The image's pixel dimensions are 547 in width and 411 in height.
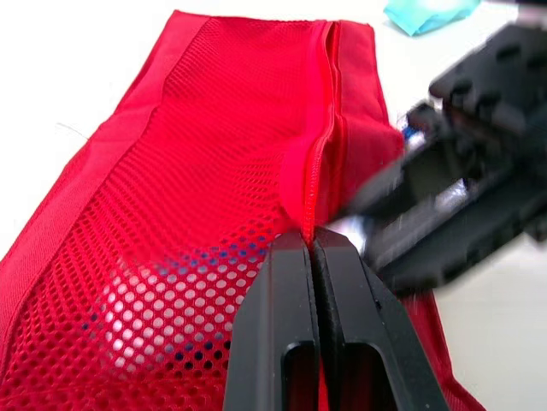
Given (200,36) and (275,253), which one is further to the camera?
(200,36)

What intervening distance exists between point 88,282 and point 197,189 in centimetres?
5.7

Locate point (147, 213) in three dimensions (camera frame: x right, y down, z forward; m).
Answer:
(-0.054, 0.002, 0.142)

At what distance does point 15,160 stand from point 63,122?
3.9 cm

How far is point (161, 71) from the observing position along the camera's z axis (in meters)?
0.238

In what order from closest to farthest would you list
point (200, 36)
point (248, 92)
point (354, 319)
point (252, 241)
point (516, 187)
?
point (354, 319), point (516, 187), point (252, 241), point (248, 92), point (200, 36)

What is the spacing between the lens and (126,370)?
0.344 feet

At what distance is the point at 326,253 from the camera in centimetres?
7.4

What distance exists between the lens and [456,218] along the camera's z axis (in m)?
0.098

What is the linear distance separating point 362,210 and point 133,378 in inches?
3.69

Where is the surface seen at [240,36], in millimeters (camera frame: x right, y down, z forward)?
(-26, -132, 256)

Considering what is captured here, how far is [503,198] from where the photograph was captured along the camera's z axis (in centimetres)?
9.4

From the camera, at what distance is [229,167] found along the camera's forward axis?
0.523ft

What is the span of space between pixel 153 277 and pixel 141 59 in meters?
0.217

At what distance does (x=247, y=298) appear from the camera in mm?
68

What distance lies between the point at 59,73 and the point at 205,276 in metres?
0.237

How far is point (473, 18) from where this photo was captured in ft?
1.099

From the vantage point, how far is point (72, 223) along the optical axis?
0.141 m

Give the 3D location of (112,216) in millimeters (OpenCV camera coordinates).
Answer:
(-69, 4, 143)

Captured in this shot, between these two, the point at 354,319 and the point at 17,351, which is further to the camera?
the point at 17,351

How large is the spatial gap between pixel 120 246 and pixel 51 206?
57 millimetres

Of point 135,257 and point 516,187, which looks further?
point 135,257

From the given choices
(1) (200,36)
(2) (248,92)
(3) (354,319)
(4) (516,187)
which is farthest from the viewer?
(1) (200,36)
